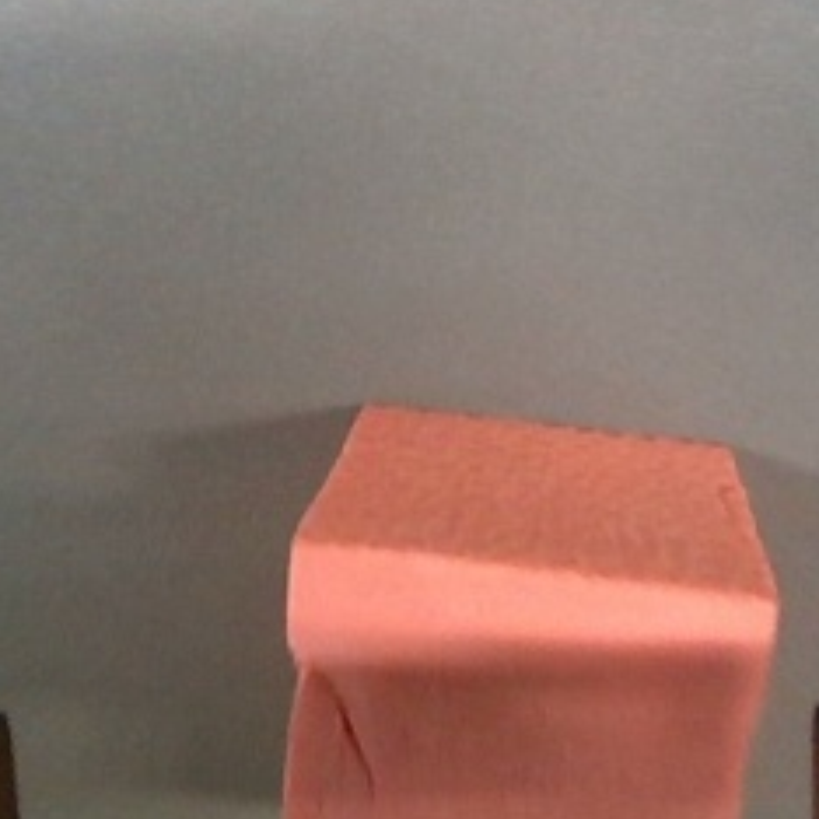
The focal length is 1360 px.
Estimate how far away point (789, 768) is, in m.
0.219
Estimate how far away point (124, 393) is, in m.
0.213
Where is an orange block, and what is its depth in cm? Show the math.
Location: (533, 607)
Edges: (299, 698), (747, 754)
Size in the image = √((747 - 299)² + (754 - 698)²) = 451 px
Real size ≈ 5.1 cm
Depth = focal length · real size / size in the image = 1360 · 5.1 / 451 = 15.4 cm
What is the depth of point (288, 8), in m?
0.201
